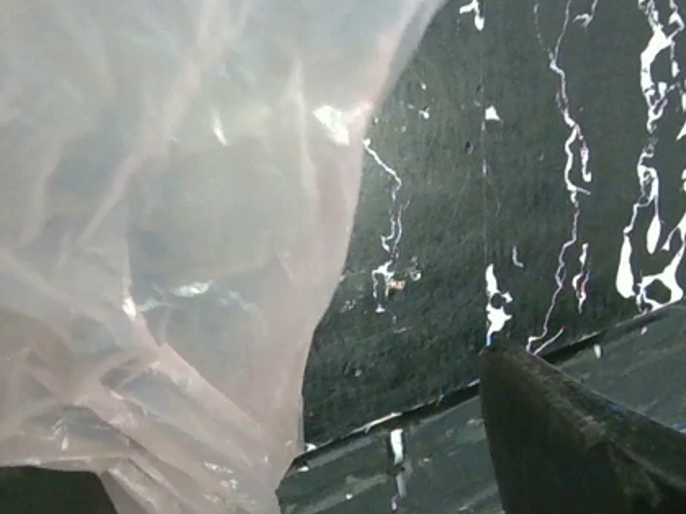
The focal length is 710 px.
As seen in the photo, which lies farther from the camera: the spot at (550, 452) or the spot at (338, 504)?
the spot at (338, 504)
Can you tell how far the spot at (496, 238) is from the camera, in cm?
roughly 24.6 centimeters
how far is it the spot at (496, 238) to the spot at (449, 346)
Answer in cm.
roughly 4.1 centimeters
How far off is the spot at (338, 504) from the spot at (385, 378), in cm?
roughly 5.0 centimeters
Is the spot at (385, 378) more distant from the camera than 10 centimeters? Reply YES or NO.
YES
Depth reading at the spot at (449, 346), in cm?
roughly 25.0 centimeters
